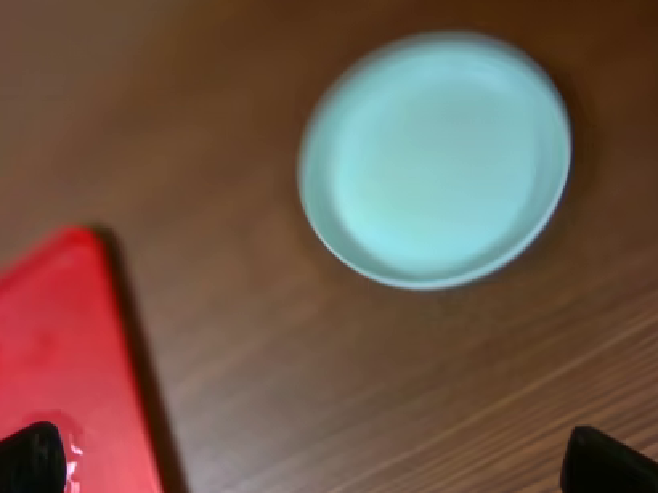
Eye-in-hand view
1. Is the gripper pointing at the white plate located at <437, 150> tightly enough, meaning within 0.04m?
nope
2. gripper pushed 0.1m where it points... still short of the white plate located at <437, 150>?
yep
